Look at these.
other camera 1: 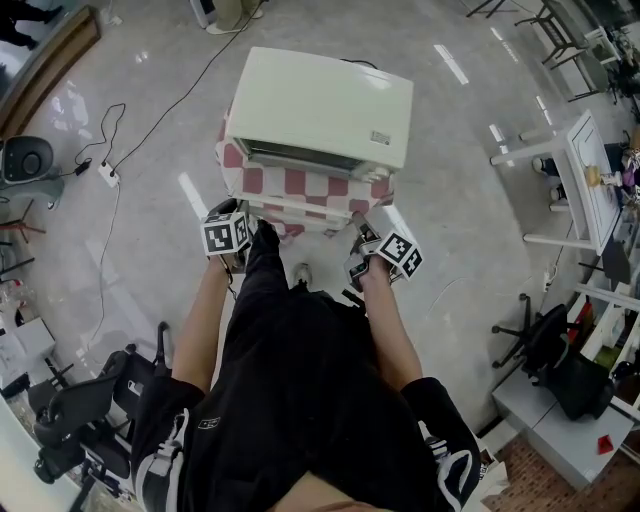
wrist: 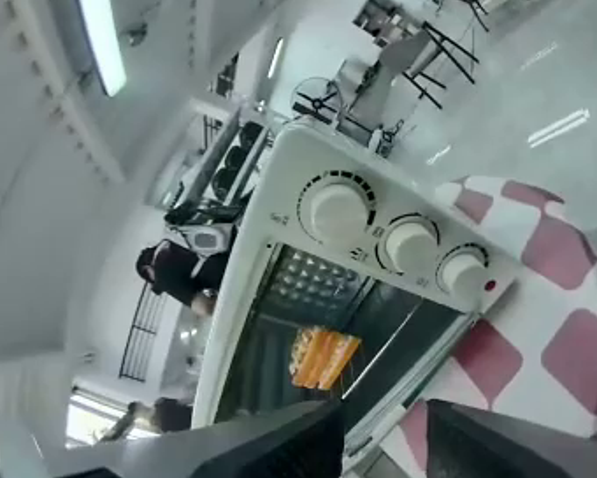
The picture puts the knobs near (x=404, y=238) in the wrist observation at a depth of 177 millimeters.
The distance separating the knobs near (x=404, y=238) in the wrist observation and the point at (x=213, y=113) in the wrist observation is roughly 3995 millimeters.
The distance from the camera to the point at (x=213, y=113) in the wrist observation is 3573 millimeters.
